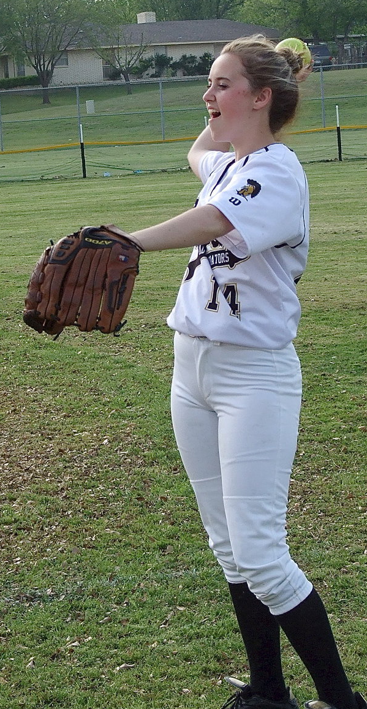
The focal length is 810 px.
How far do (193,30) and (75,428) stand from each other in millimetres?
69081

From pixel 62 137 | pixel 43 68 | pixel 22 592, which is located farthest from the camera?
pixel 43 68

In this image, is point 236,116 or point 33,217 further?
point 33,217

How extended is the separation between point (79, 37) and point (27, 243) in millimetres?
52665

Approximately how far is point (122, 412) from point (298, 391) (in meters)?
3.62

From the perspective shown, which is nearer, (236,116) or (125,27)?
(236,116)

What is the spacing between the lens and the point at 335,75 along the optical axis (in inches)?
1882

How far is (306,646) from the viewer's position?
2.50 meters

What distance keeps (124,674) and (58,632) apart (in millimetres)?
414

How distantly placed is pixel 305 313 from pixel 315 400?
102 inches

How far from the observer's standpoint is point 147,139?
35.0 m

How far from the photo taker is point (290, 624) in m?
2.48

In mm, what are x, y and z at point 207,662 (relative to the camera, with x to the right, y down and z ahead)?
(95, 1219, 3201)

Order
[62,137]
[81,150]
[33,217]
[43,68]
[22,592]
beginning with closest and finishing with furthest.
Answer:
[22,592]
[33,217]
[81,150]
[62,137]
[43,68]

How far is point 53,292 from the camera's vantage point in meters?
2.43

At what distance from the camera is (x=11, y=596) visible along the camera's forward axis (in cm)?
374

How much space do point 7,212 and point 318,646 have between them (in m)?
16.1

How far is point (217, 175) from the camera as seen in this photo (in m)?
2.68

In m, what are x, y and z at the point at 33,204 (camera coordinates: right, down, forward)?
(-3.48, -3.48, 18.65)

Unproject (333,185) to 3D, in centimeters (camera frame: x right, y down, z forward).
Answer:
(344, -388, 1845)

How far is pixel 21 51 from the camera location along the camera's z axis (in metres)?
58.0

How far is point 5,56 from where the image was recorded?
62.2m

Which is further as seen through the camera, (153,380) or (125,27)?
(125,27)
